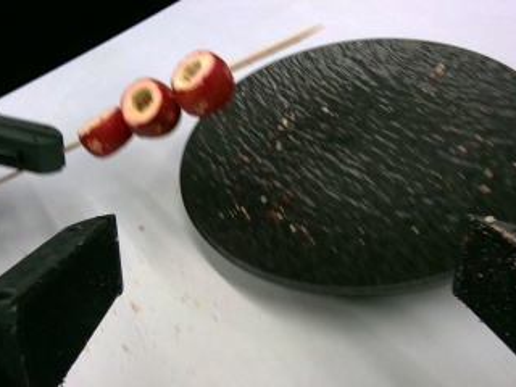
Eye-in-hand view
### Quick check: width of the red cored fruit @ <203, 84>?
Maybe 1.1 inches.

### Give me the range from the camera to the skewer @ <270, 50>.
Roughly 13.5 inches.

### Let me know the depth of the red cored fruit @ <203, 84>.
6.4 inches from the camera.

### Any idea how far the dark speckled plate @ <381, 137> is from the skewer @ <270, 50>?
It's about 6.9 inches.

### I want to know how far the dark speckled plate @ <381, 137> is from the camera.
About 8.5 inches.

